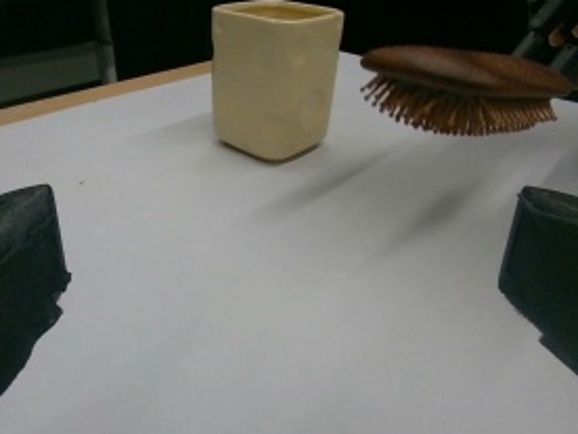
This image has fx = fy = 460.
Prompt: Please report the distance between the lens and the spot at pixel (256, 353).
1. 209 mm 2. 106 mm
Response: 1. 209 mm

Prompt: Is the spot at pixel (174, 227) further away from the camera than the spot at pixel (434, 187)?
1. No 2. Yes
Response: 1. No

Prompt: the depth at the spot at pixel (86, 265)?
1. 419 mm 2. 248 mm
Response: 2. 248 mm

